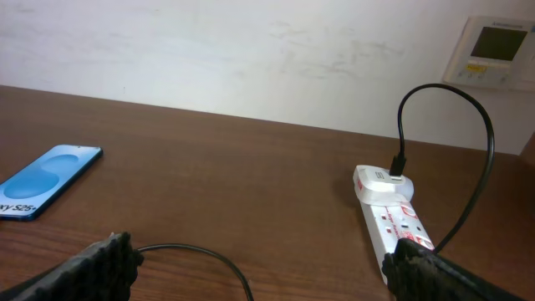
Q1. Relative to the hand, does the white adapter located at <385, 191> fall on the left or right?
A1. I'd say right.

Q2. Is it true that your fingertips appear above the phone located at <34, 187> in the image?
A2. No.

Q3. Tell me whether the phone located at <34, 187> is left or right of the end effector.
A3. left

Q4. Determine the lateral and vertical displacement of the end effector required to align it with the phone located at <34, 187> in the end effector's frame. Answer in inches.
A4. Aligning the claw with the phone located at <34, 187> in the gripper's own frame takes 11.8 inches to the left and 4.6 inches down.

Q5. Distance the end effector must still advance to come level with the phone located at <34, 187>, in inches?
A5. 8.7 inches ahead.

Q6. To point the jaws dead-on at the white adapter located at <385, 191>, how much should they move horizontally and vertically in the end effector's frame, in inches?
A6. Move 6.0 inches to the right and 4.8 inches down.

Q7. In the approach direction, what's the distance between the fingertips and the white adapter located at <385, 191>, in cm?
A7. Approx. 22.0 centimeters.

